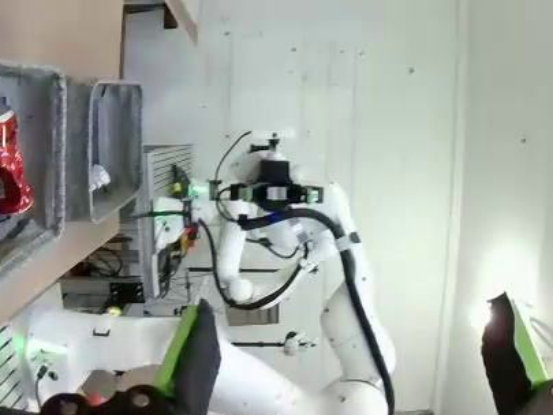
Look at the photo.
How far is pixel (185, 75) located from pixel (378, 250) in cm? Answer: 193
Where along the depth axis is pixel (455, 141), counting from the camera in cm? Answer: 354
What's the z-distance of pixel (395, 25) from the camera in cm? Answer: 337
